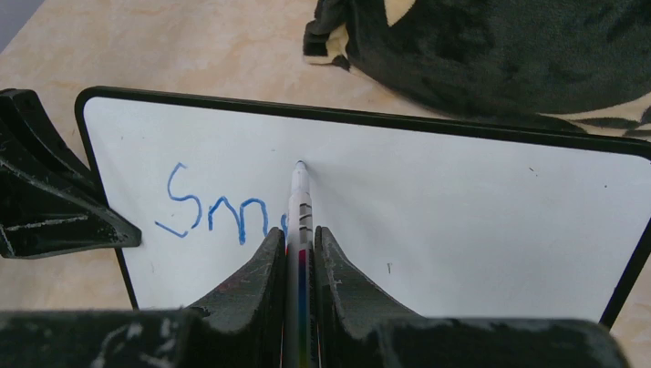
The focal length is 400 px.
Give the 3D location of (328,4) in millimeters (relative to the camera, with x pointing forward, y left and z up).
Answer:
(371, -3, 170)

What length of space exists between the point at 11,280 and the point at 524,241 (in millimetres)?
470

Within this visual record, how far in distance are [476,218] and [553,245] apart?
0.120ft

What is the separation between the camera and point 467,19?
0.284 metres

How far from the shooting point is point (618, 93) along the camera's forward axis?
11.61 inches

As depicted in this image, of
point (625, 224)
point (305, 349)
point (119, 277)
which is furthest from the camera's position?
point (119, 277)

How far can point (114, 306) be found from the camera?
36.2 cm

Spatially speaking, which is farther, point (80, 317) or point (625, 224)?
point (625, 224)

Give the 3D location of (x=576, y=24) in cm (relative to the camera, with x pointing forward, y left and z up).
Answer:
(25.3, -16.0, 10.2)

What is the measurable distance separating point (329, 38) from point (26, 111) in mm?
284

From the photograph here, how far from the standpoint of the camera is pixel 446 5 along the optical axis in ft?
0.936

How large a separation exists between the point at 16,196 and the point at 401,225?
0.777ft

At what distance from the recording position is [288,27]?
19.00 inches

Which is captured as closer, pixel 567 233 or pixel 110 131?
pixel 567 233

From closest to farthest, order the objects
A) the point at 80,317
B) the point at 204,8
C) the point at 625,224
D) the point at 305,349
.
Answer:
the point at 80,317
the point at 305,349
the point at 625,224
the point at 204,8

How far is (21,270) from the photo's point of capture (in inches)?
15.52

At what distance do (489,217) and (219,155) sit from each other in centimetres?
14.0

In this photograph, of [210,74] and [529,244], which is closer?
[529,244]

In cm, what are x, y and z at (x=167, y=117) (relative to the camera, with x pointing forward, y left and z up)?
(21.0, 8.6, 3.6)

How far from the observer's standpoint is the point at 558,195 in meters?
0.173

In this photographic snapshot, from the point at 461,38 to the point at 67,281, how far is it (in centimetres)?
42.2

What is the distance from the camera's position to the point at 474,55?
11.97 inches

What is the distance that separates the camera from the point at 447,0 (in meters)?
0.281
